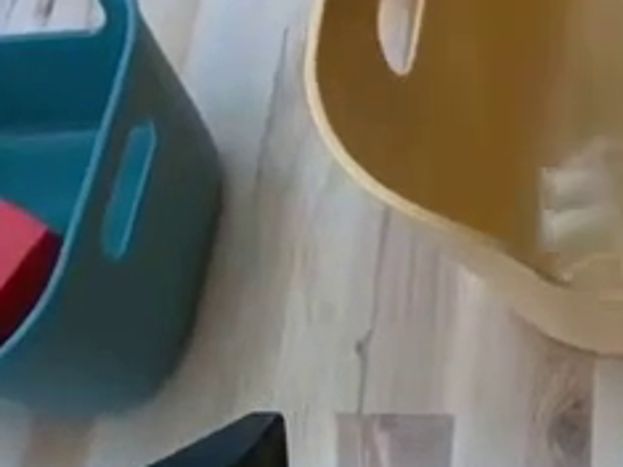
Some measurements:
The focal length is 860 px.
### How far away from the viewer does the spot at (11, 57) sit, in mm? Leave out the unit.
354

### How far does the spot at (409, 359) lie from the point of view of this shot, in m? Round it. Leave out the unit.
0.28

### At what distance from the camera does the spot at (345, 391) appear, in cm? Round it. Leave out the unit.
28

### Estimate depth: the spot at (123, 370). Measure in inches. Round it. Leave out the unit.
11

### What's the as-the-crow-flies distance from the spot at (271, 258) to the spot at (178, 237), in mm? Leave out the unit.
34

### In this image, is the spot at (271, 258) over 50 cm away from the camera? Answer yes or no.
no

